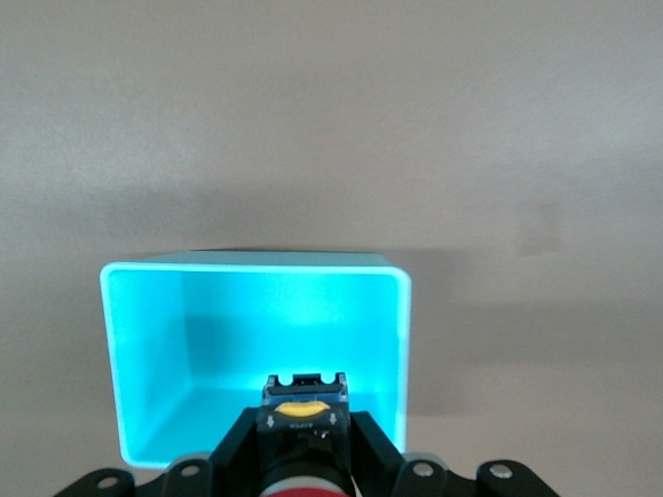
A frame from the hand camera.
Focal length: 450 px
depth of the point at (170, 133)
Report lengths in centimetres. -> I'd estimate 26.4 centimetres.
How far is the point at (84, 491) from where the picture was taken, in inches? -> 4.1 inches from the camera.
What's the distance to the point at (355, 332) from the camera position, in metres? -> Somewhere near 0.274 metres.
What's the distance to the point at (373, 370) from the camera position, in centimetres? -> About 27.8 centimetres.
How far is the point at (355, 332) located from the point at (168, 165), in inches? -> The distance is about 6.0 inches.
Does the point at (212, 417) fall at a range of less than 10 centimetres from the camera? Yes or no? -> no
